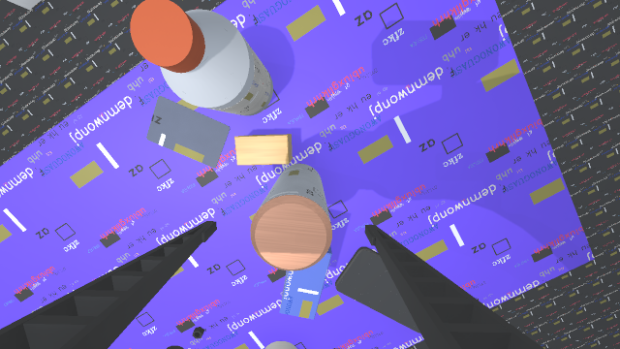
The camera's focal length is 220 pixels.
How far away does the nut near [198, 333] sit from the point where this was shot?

31.2cm

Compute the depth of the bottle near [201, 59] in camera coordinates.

12.0cm

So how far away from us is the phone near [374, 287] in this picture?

28.8cm

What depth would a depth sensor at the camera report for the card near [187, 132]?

25.4cm

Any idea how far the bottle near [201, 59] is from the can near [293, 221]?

10.5cm

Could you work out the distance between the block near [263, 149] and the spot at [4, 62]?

183.6cm

